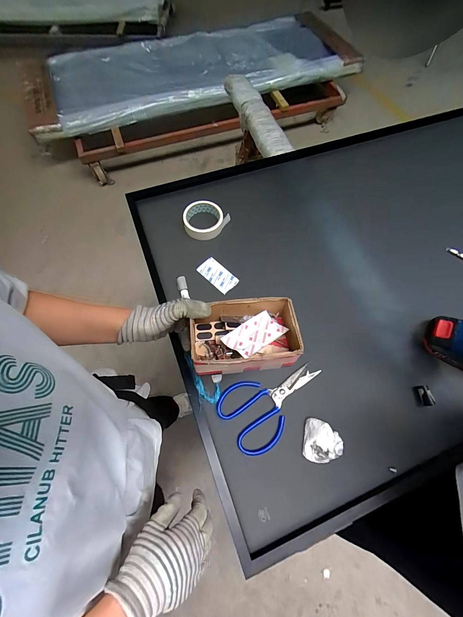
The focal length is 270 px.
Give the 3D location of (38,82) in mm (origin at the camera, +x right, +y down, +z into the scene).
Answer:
(-1160, -1364, 1529)

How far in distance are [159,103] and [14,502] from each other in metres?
2.063

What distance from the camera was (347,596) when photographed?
3.664ft

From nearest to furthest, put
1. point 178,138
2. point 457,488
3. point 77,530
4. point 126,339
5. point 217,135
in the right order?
point 77,530 → point 126,339 → point 457,488 → point 178,138 → point 217,135

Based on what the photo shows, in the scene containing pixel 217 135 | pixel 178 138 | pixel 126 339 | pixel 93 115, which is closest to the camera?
pixel 126 339

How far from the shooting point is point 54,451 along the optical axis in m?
0.239

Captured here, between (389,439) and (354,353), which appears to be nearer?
(389,439)

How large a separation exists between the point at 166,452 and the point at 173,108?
207.9 centimetres

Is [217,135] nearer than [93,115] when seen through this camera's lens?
No

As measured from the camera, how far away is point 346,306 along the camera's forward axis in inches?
24.58

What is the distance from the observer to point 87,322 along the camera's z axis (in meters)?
0.373

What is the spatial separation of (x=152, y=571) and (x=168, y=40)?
2725mm

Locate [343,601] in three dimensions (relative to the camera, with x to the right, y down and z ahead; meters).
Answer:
(0.435, 1.136, 1.112)

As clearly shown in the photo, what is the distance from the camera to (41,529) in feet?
0.725

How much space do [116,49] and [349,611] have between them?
3.299 m

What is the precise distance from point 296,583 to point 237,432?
1.096 m

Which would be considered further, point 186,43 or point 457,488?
point 186,43

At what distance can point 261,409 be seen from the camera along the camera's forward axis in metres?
0.493

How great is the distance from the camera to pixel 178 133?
1.764 m

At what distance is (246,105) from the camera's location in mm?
918

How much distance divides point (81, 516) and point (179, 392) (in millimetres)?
1080

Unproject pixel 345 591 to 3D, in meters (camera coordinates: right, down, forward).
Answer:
(0.446, 1.115, 1.124)

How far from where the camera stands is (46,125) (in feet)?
4.891
